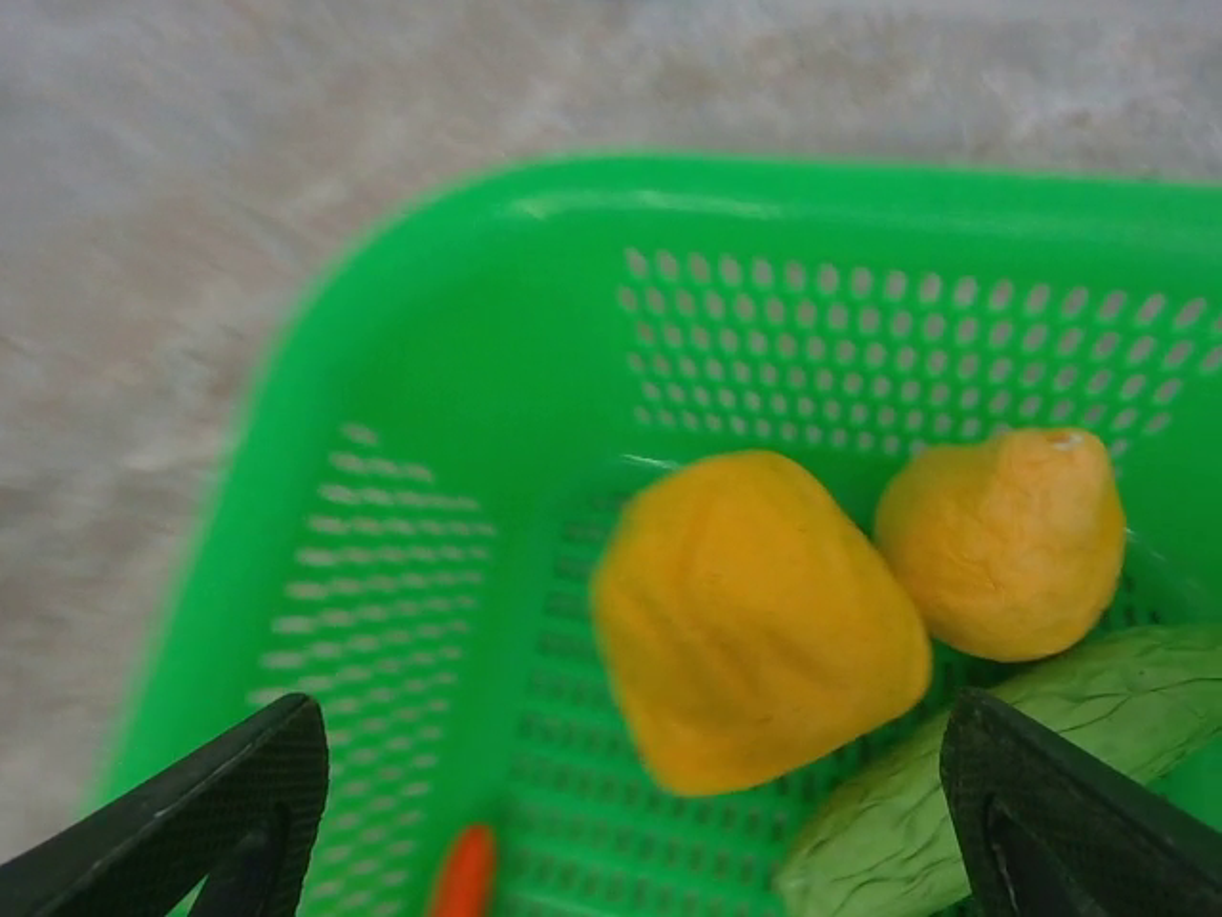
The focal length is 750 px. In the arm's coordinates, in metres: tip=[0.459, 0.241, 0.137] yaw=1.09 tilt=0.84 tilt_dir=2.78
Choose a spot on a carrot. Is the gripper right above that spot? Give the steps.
Carrot: at (464, 883)
Where the gripper would land: (675, 743)
Gap right in the image ≈ -0.057 m
Gap up in the image ≈ -0.032 m
Image right, in the arm's axes = (cos(yaw), sin(yaw)) = (cos(1.09), sin(1.09)) = (0.462, 0.887)
Image up, in the arm's axes = (-sin(yaw), cos(yaw)) = (-0.887, 0.462)
Move = gap right × image right + gap up × image up = -0.057 × (0.462, 0.887) + (-0.032) × (-0.887, 0.462) = (0.002, -0.065) m
Goal = tip + move = (0.459, 0.241) + (0.002, -0.065) = (0.461, 0.176) m
Length of the move = √(0.002² + (-0.065)²) = 0.065 m
Lined up (within 0.02 m)? 0.065 ≥ 0.02, so no
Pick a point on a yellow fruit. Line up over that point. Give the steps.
Yellow fruit: at (760, 639)
Where the gripper would land: (675, 743)
Gap right in the image ≈ 0.018 m
Gap up in the image ≈ 0.019 m
Image right, in the arm's axes = (cos(yaw), sin(yaw)) = (cos(1.09), sin(1.09)) = (0.462, 0.887)
Image up, in the arm's axes = (-sin(yaw), cos(yaw)) = (-0.887, 0.462)
Move = gap right × image right + gap up × image up = 0.018 × (0.462, 0.887) + 0.019 × (-0.887, 0.462) = (-0.009, 0.025) m
Goal = tip + move = (0.459, 0.241) + (-0.009, 0.025) = (0.450, 0.266) m
Length of the move = √((-0.009)² + 0.025²) = 0.027 m
Already lined up (within 0.02 m)? 0.027 ≥ 0.02, so no
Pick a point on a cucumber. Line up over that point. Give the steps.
Cucumber: at (1135, 696)
Where the gripper would land: (675, 743)
Gap right in the image ≈ 0.102 m
Gap up in the image ≈ 0.009 m
Image right, in the arm's axes = (cos(yaw), sin(yaw)) = (cos(1.09), sin(1.09)) = (0.462, 0.887)
Image up, in the arm's axes = (-sin(yaw), cos(yaw)) = (-0.887, 0.462)
Move = gap right × image right + gap up × image up = 0.102 × (0.462, 0.887) + 0.009 × (-0.887, 0.462) = (0.039, 0.095) m
Goal = tip + move = (0.459, 0.241) + (0.039, 0.095) = (0.498, 0.336) m
Length of the move = √(0.039² + 0.095²) = 0.103 m
Already lined up (within 0.02 m)? 0.103 ≥ 0.02, so no
